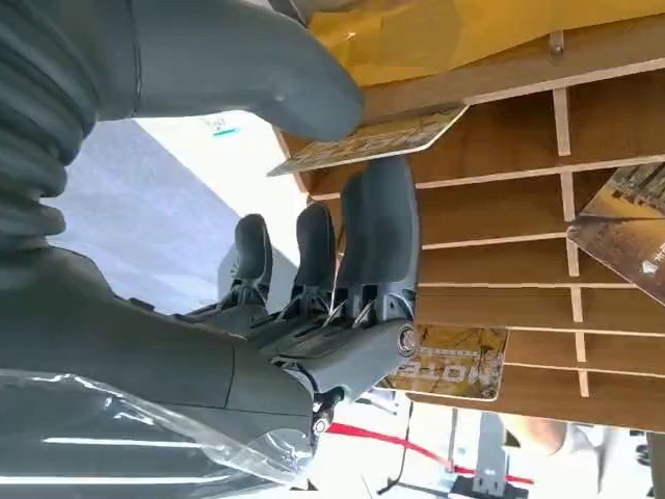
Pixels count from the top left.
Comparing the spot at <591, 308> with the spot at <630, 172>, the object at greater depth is the spot at <591, 308>.
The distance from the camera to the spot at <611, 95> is 14.0 centimetres.
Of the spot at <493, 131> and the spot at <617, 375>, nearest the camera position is the spot at <493, 131>.
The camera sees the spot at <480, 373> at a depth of 18.0 centimetres.
